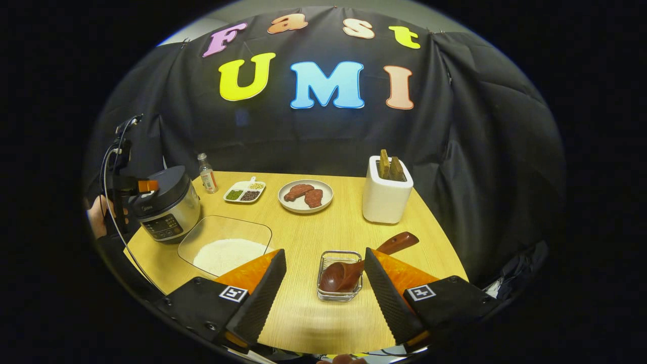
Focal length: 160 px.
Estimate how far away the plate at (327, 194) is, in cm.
59.3
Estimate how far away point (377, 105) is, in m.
0.69
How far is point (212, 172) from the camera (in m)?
0.57
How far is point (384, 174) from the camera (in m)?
0.42
